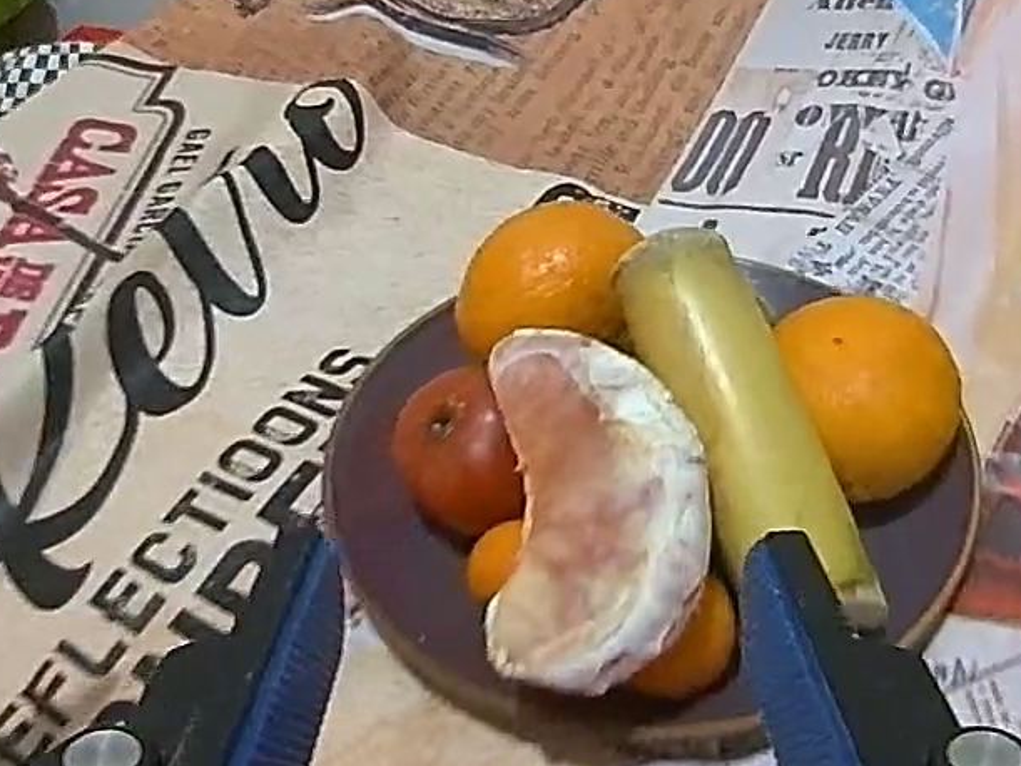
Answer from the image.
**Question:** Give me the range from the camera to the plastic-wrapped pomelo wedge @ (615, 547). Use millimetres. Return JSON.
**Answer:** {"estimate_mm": 223}

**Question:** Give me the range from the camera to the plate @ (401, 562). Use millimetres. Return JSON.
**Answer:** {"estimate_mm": 282}

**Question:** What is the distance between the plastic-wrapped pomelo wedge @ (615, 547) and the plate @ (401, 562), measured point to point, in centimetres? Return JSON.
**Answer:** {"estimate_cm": 8.3}

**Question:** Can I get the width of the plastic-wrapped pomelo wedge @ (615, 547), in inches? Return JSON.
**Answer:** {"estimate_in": 1.7}

